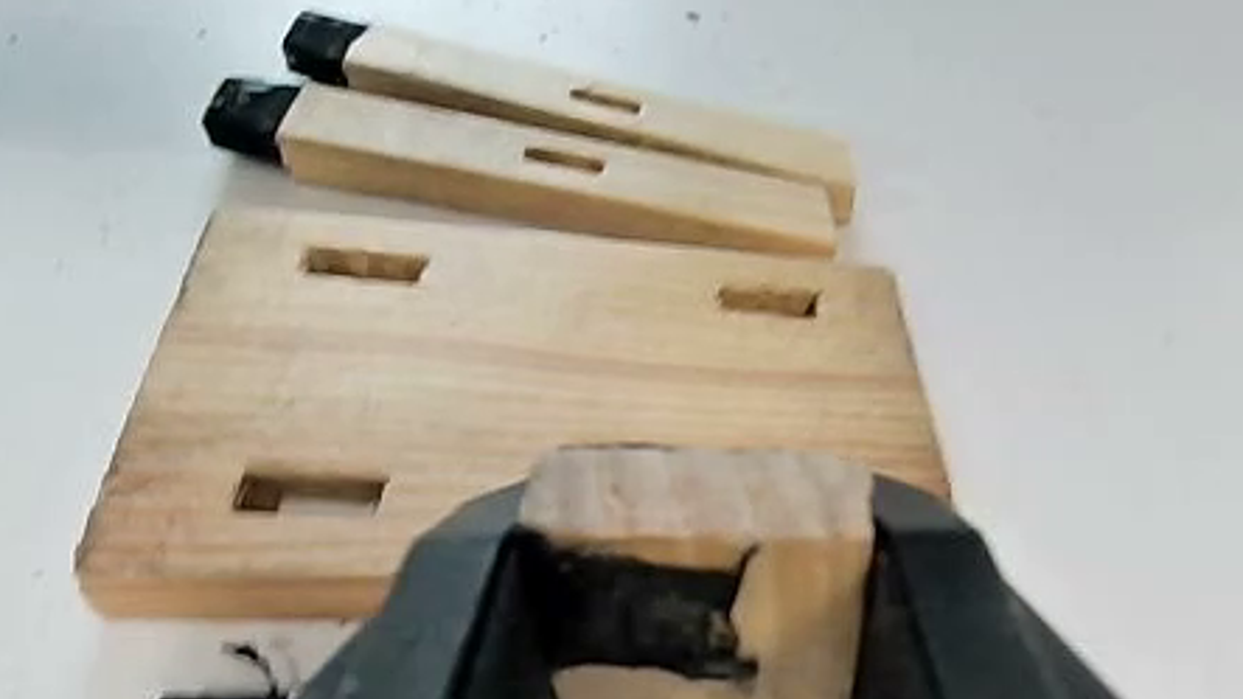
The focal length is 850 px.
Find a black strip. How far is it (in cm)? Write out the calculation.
Position in the image: (248, 110)
Edge pixels: (212, 104), (280, 123)
Size in the image = √((280 - 212)² + (123 - 104)²) = 71 px
Real size ≈ 2.7 cm
Depth = focal length · real size / size in the image = 850 · 2.7 / 71 = 32.3 cm
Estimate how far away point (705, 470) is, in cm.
8.3
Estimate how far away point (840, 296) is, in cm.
29.9
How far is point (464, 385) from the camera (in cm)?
25.1
